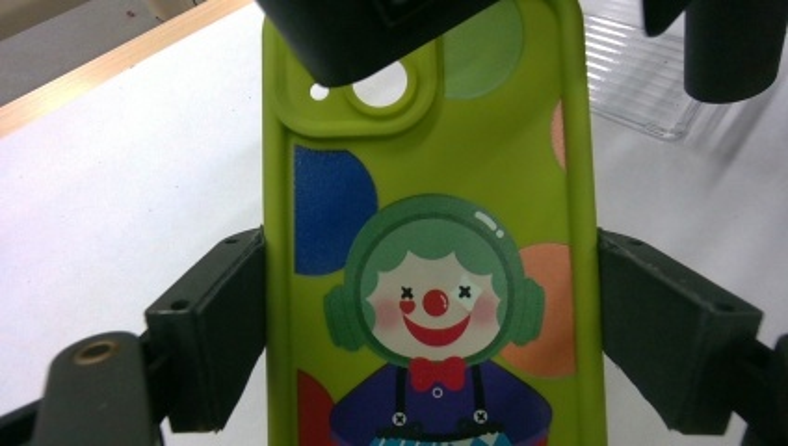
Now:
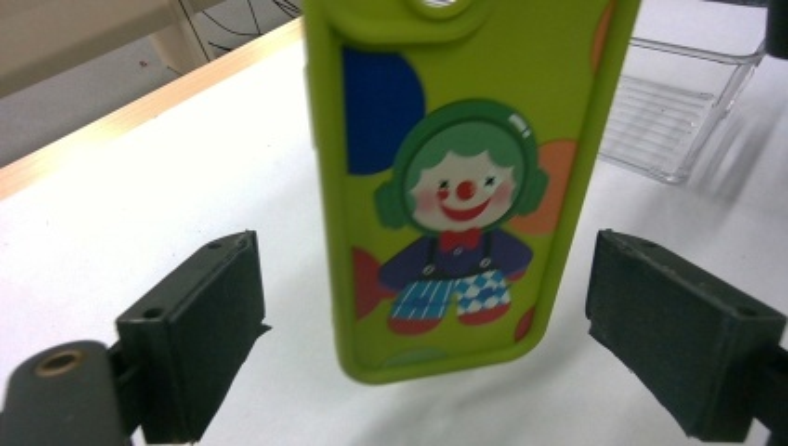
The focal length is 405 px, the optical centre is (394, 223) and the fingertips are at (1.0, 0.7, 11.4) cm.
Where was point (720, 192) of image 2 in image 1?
[718, 149]
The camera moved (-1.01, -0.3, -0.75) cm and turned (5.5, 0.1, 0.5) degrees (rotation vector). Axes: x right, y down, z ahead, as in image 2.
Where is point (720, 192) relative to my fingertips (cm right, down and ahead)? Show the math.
In image 1: (718, 149)
Lens distortion: small
With the camera's turn undone = (718, 149) rotated by (-5.5, -0.1, -0.5) degrees = (712, 186)
Shift in x = 712 - 720 = -8 px, too small to triangulate
Estimated depth: about 22.5 cm
Right of the camera: about 18.3 cm
Down from the camera: about -1.8 cm
Offset = (right, down, depth) - fingertips = (18.3, -1.8, 22.5) - (1.0, 0.7, 11.4) = (17.3, -2.5, 11.1) cm
Between the fingers? no
